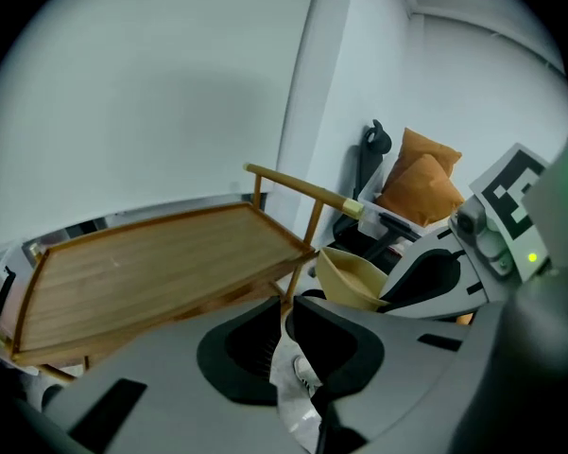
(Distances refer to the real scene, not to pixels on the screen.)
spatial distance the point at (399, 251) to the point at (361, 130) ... 79 centimetres
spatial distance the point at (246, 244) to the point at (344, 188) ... 84 centimetres
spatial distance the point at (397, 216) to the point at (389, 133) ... 91 centimetres
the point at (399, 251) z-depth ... 77 centimetres
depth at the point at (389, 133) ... 91 centimetres
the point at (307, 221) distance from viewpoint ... 80 centimetres
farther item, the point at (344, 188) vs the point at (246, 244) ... the point at (344, 188)
